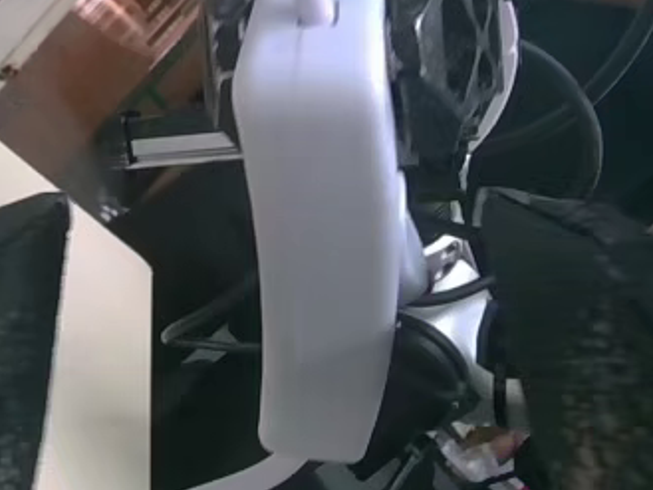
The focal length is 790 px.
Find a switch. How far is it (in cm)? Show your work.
Location: (322, 201)
Edge pixels: (254, 224), (408, 212)
Apparent size = √((408 - 254)² + (224 - 212)²) = 154 px
Actual size ≈ 1.6 cm
Depth = focal length × actual size / apparent size = 790 × 1.6 / 154 = 8.2 cm
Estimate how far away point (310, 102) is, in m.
0.08
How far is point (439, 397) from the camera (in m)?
0.34
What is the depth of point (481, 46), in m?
0.12
